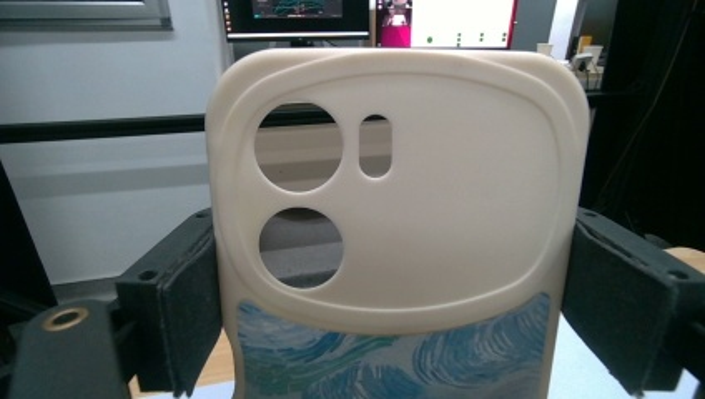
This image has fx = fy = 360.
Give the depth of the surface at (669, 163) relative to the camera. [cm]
around 121.9 centimeters
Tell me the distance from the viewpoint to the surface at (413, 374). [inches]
around 3.3 inches
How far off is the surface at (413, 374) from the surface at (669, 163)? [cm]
around 156.3 centimeters
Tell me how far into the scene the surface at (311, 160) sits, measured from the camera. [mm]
around 1373 millimeters
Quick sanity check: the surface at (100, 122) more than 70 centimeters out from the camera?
yes
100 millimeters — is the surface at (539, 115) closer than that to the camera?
yes
